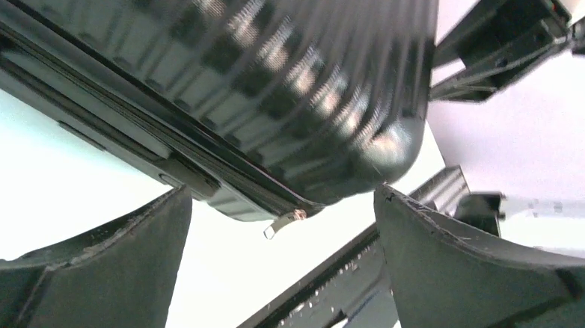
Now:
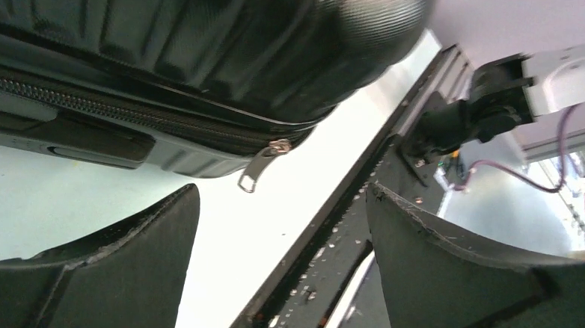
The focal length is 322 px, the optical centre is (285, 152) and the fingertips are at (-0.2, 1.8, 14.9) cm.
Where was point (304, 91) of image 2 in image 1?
[327, 187]
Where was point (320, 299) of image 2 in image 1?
out of view
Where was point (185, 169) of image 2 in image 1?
[227, 210]
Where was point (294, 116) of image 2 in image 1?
[315, 198]
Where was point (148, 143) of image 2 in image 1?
[215, 186]
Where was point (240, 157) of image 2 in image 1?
[270, 213]
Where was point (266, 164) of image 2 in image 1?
[287, 223]
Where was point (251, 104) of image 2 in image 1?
[292, 184]
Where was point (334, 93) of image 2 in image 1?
[344, 193]
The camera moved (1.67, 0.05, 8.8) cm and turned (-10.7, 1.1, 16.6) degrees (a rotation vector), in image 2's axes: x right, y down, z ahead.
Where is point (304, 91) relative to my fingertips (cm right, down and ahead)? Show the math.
Match in image 1: (327, 187)
Lens distortion: small
Without the rotation = (327, 187) rotated by (10.7, -1.1, -16.6) degrees = (320, 115)
Disparity in y = 115 - 91 = 24 px
Pixels from centre = 115 - 152 = -37 px
Depth = (focal length * move down - pixels from centre * move ahead) / disparity = (322 * 0.05 - (-37) * 8.8) / 24 = (16.1 - (-325.6)) / 24 = 341.7 / 24 = 14.2 cm
Right of the camera = (x - centre x) * depth / focal length = (304 - 285) * 14.2 / 322 = 0.8 cm
Down from the camera = (y - centre y) * depth / focal length = (91 - 152) * 14.2 / 322 = -2.7 cm
Offset = (right, down, depth) - fingertips = (0.8, -2.7, 14.2) - (-0.2, 1.8, 14.9) = (1.0, -4.5, -0.7) cm
If I closed now, would that point be between the fingertips? no
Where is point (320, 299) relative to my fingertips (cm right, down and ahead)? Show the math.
Match in image 1: out of view, so can't triangulate
Depth ≈ 29.9 cm
Right of the camera ≈ 3.2 cm
Down from the camera ≈ 13.8 cm
Offset = (right, down, depth) - fingertips = (3.2, 13.8, 29.9) - (-0.2, 1.8, 14.9) = (3.4, 12.0, 15.0) cm
If I closed now, would that point be between the fingertips? no
